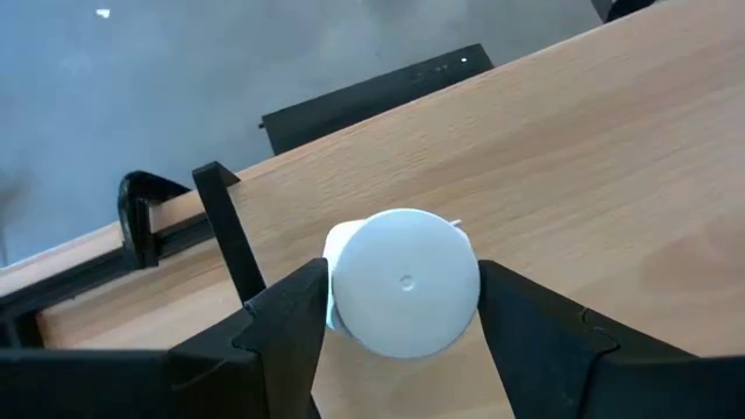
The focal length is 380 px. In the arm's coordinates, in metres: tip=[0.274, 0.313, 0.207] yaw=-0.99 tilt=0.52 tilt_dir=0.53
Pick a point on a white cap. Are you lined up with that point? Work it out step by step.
White cap: at (404, 272)
Where the gripper would land: (409, 278)
Gap right in the image: about -0.004 m
Gap up in the image: about 0.001 m
Image right, in the arm's axes = (cos(yaw), sin(yaw)) = (cos(-0.99), sin(-0.99)) = (0.549, -0.836)
Image up, in the arm's axes = (-sin(yaw), cos(yaw)) = (0.836, 0.549)
Move = gap right * image right + gap up * image up = -0.004 * (0.549, -0.836) + 0.001 * (0.836, 0.549) = (-0.001, 0.004) m
Target = tip + move = (0.274, 0.313) + (-0.001, 0.004) = (0.273, 0.317) m
Length of the move = sqrt((-0.001)^2 + 0.004^2) = 0.004 m
Lined up (within 0.02 m)? 0.004 < 0.02, so yes
